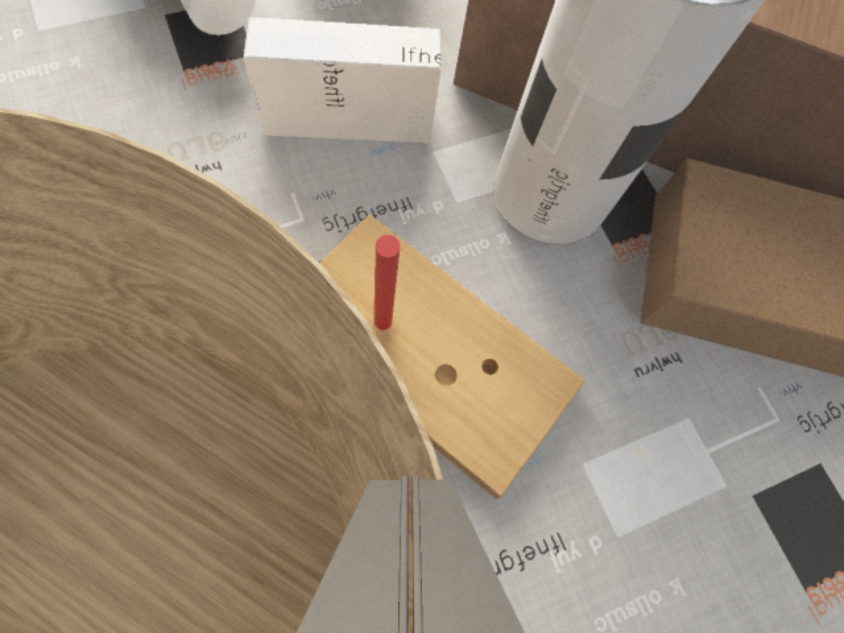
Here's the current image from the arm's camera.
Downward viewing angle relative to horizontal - 69 degrees
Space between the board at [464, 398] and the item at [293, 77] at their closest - 4 cm
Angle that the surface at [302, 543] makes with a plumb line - 90 degrees
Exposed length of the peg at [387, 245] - 6 cm
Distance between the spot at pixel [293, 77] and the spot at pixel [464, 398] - 15 cm
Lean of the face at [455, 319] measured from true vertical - 90 degrees
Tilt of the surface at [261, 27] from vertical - 90 degrees
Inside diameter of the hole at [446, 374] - 1 cm
